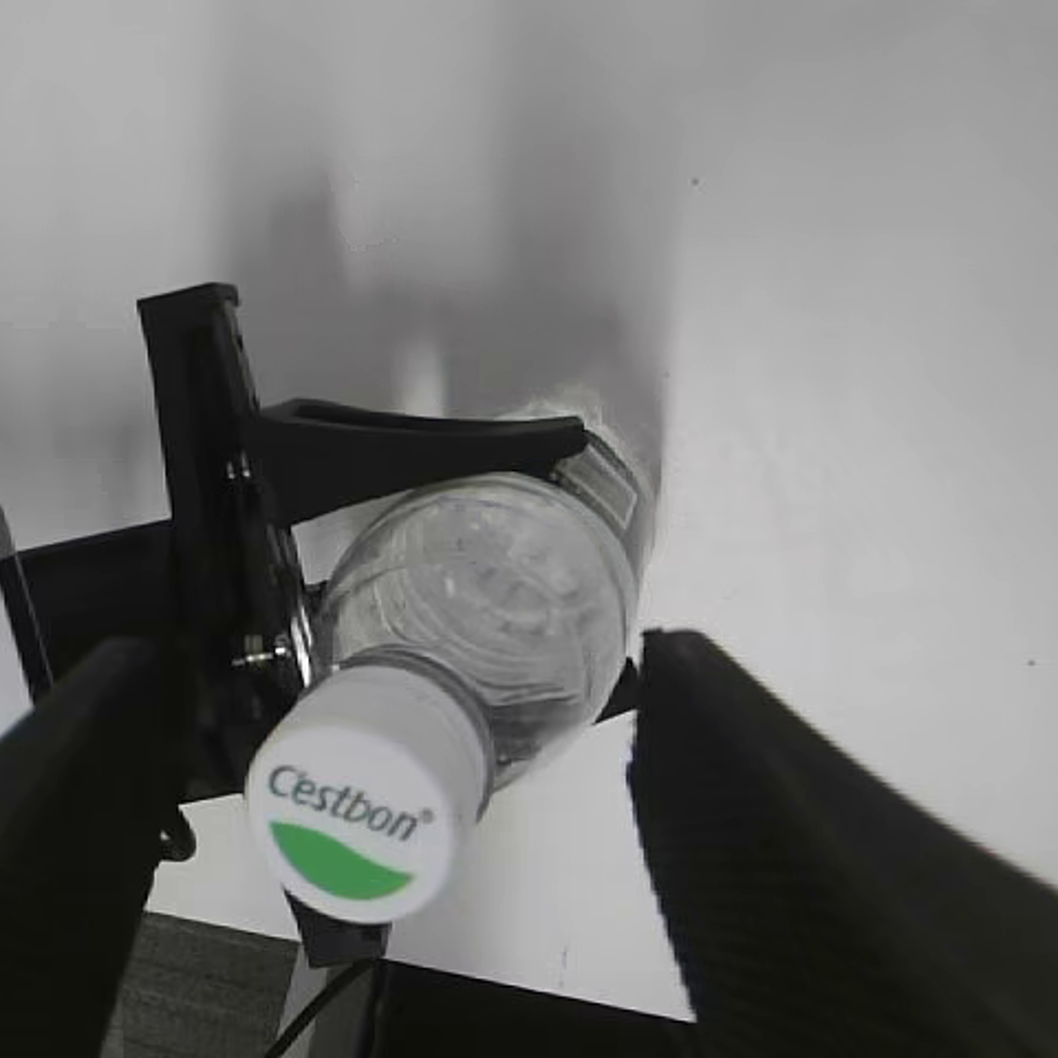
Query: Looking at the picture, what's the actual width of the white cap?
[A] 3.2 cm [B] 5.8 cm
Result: A
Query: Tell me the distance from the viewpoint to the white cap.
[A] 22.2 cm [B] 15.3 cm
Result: B
